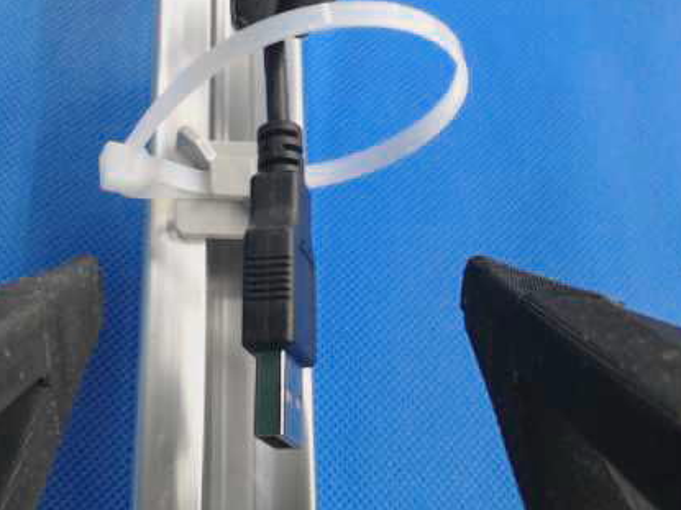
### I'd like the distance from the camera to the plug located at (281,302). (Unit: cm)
14.7 cm

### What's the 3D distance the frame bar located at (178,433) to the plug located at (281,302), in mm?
34 mm

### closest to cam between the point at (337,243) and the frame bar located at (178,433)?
the frame bar located at (178,433)

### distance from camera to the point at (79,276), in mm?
144 mm

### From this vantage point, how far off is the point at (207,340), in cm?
18.0 cm

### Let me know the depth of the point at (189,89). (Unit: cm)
15.6 cm

